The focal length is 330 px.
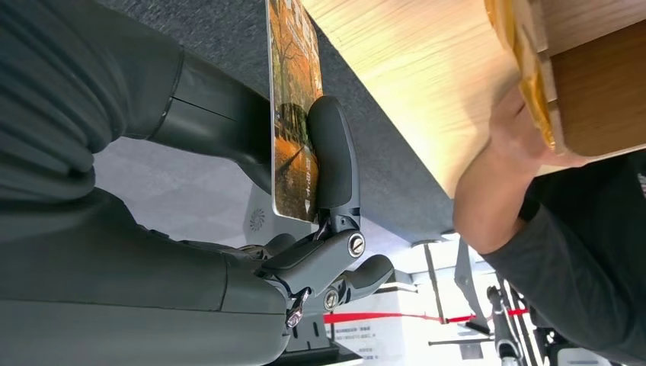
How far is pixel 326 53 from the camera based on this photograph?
1159mm
